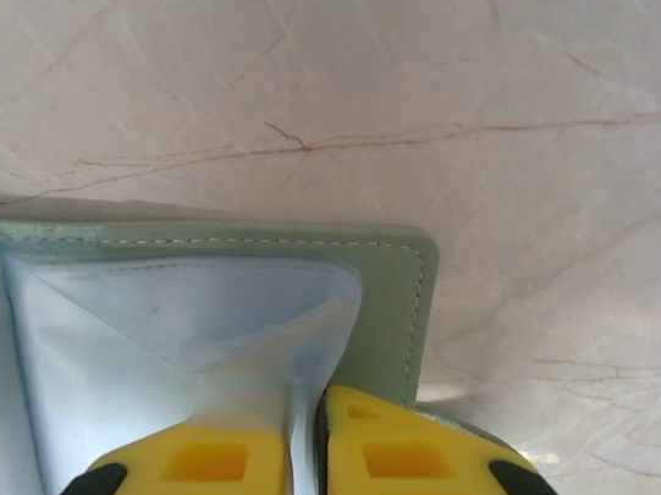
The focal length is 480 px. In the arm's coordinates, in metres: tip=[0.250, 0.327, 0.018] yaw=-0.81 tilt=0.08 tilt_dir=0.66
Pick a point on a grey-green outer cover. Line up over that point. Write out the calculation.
Grey-green outer cover: pixel (395, 302)
Going straight down, the gripper lands at: (305, 411)
Offset right in the picture ≈ 0.017 m
Offset up in the picture ≈ 0.021 m
Picture right, in the arm's axes = (cos(yaw), sin(yaw)) = (cos(-0.81), sin(-0.81)) = (0.689, -0.724)
Picture up, in the arm's axes = (-sin(yaw), cos(yaw)) = (0.724, 0.689)
Move = offset right * picture right + offset up * picture up = 0.017 * (0.689, -0.724) + 0.021 * (0.724, 0.689) = (0.027, 0.002) m
New position = tip + move = (0.250, 0.327) + (0.027, 0.002) = (0.277, 0.329) m
Length of the move = sqrt(0.027^2 + 0.002^2) = 0.027 m
Lined up before the move (within 0.02 m)? 0.027 >= 0.02, so no
